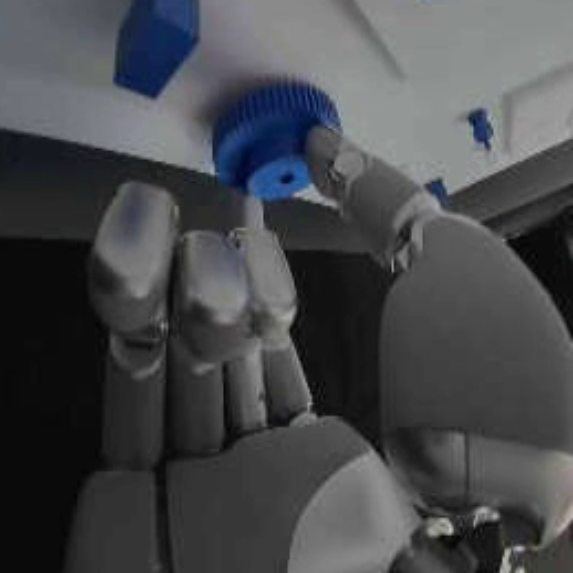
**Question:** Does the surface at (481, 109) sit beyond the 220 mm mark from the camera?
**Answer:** no

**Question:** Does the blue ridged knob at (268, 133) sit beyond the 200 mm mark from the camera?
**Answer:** no

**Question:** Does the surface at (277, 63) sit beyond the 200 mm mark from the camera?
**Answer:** no

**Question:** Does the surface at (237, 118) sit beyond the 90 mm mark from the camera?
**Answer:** yes

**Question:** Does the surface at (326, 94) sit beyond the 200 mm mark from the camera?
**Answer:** no

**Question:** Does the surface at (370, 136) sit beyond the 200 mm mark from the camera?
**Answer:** no

